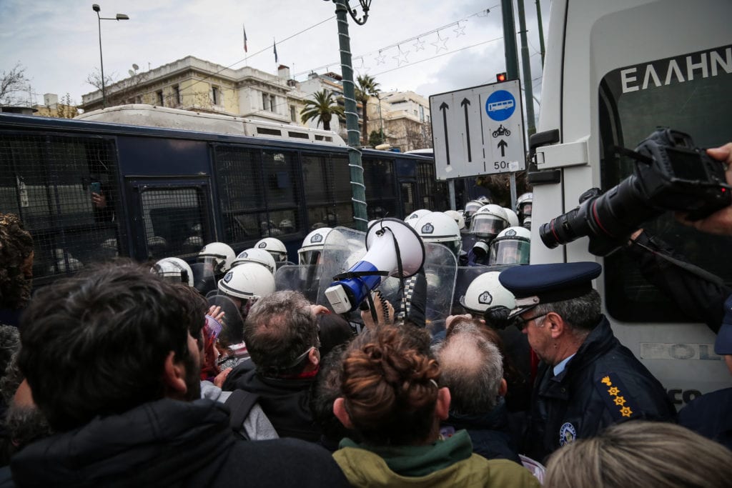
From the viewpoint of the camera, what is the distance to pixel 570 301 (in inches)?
80.4

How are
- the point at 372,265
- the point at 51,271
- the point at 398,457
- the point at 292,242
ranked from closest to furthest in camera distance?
the point at 398,457
the point at 372,265
the point at 51,271
the point at 292,242

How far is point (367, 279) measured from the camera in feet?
9.84

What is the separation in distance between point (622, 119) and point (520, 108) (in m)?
3.09

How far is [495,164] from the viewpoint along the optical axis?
16.4 ft

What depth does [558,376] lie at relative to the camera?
206cm

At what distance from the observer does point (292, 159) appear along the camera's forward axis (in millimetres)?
8641

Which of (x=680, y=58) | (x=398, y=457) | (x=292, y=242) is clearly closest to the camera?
(x=398, y=457)

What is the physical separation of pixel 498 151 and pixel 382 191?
666cm

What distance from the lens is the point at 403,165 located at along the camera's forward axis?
1252 cm

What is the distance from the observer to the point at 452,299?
12.2 feet

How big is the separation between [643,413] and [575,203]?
2.90ft

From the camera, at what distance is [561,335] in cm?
211

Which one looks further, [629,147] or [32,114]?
[32,114]

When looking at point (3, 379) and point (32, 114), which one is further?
point (32, 114)

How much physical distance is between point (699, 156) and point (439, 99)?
13.0 ft

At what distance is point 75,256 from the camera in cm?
544

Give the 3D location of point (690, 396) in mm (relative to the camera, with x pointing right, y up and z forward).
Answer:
(1364, -639, 1970)

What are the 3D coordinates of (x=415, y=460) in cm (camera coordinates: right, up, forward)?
(14, -62, 134)

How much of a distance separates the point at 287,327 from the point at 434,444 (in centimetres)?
92

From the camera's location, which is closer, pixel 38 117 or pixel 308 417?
pixel 308 417

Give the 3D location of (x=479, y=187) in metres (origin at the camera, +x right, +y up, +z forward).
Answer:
(3.92, 1.96, 16.25)

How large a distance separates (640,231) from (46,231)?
5.69 meters
